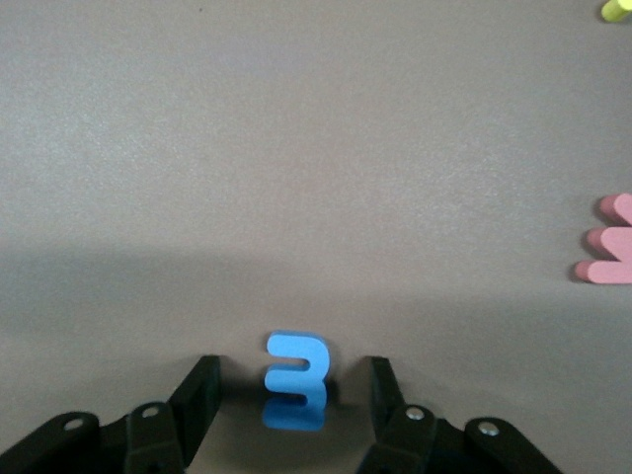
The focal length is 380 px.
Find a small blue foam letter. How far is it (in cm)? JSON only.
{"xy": [283, 414], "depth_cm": 14.6}
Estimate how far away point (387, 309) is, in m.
0.152
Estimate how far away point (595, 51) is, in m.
0.149
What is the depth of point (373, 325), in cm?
15.2
